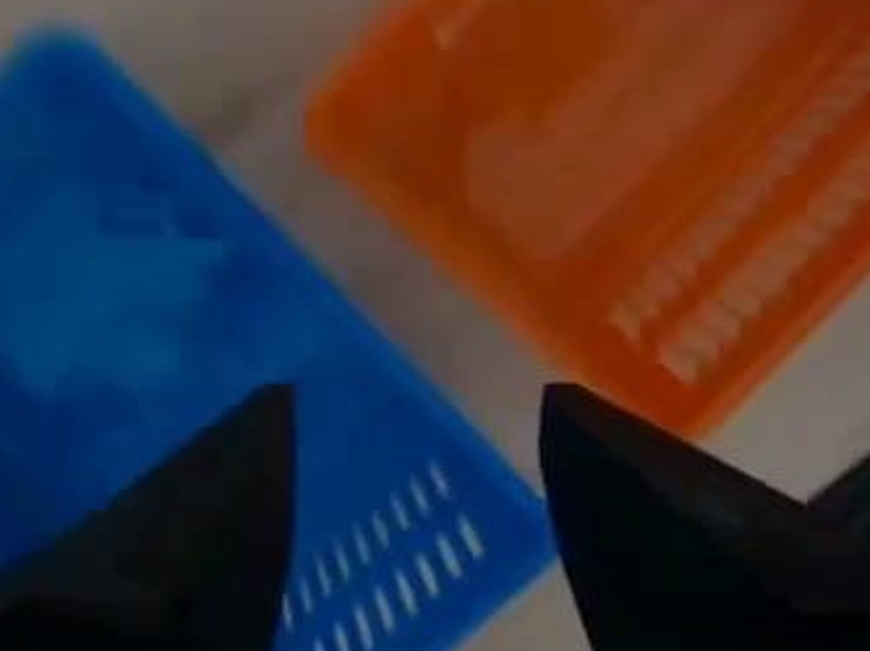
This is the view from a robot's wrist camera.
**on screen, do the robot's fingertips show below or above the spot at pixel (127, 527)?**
Above.

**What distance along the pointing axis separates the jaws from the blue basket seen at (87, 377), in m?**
0.105 metres.

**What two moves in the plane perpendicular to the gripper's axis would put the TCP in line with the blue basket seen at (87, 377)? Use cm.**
Left: 8.1 centimetres, down: 4.7 centimetres.

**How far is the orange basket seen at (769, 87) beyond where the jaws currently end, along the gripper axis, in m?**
0.133 metres.

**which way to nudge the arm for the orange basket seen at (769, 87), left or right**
Right.

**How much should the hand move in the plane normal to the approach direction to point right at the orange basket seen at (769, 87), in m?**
Right: 0.101 metres, up: 0.026 metres.

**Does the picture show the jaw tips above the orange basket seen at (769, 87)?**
No.

